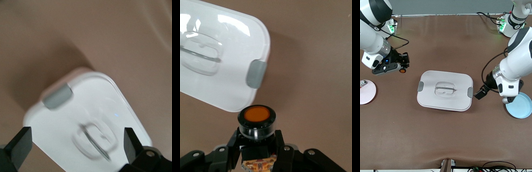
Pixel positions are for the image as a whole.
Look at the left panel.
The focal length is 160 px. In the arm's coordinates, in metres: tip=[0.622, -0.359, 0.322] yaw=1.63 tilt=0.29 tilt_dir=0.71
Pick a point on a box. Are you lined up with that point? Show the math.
Box: at (78, 100)
Going straight down, the gripper lands at: (64, 64)
Offset right in the image: about 0.021 m
Offset up in the image: about -0.045 m
Image right, in the arm's axes = (cos(yaw), sin(yaw)) = (cos(1.63), sin(1.63)) = (-0.059, 0.998)
Image up, in the arm's axes = (-sin(yaw), cos(yaw)) = (-0.998, -0.059)
Move = offset right * image right + offset up * image up = 0.021 * (-0.059, 0.998) + (-0.045) * (-0.998, -0.059) = (0.044, 0.024) m
New position = tip + move = (0.622, -0.359) + (0.044, 0.024) = (0.666, -0.335) m
Distance to move = sqrt(0.044^2 + 0.024^2) = 0.050 m
Lined up (within 0.02 m)? 0.050 >= 0.02, so no
